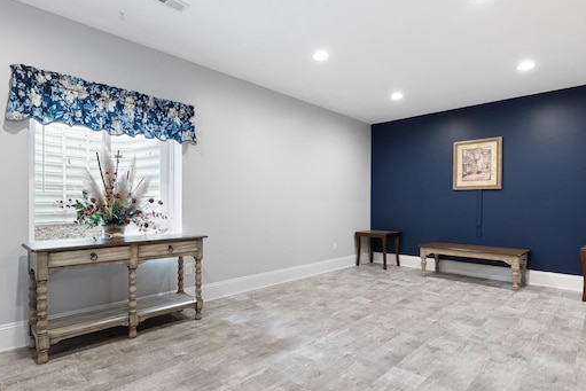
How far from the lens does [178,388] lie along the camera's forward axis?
196 centimetres

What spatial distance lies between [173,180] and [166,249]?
3.05 ft

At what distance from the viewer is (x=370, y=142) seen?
21.4 feet

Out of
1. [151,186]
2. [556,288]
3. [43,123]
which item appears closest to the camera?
[43,123]

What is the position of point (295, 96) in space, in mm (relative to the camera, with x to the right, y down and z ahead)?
(24, -1436, 4931)

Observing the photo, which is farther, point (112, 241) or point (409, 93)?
point (409, 93)

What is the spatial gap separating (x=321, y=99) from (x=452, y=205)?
273 cm

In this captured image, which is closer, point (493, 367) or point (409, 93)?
point (493, 367)

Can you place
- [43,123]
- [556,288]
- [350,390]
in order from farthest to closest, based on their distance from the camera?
[556,288], [43,123], [350,390]

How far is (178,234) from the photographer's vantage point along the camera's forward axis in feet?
10.9

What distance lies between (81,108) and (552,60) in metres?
4.71

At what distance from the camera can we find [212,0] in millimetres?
2618

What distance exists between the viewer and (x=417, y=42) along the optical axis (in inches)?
131

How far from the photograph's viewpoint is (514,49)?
345 cm

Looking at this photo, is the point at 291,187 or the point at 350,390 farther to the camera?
the point at 291,187

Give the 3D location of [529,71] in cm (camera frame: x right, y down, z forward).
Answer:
(273, -143, 400)

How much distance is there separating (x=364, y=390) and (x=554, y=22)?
3.33m

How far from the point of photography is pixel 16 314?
98.9 inches

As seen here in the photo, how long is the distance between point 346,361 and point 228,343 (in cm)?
94

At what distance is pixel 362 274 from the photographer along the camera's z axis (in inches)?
206

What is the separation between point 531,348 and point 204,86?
3953 mm

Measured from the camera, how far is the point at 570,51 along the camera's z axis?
347cm

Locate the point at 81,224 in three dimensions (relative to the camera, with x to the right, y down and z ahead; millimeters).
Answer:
(-1904, 261, 2935)
